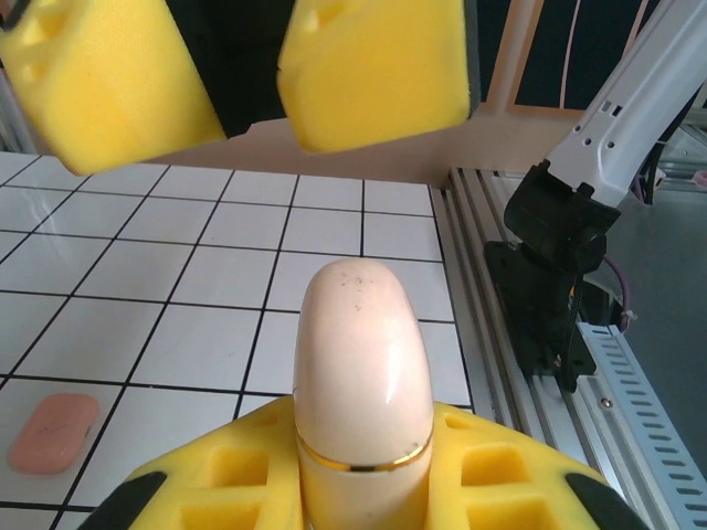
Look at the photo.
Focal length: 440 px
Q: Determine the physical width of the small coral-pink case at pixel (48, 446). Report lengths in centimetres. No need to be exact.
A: Approximately 4 cm.
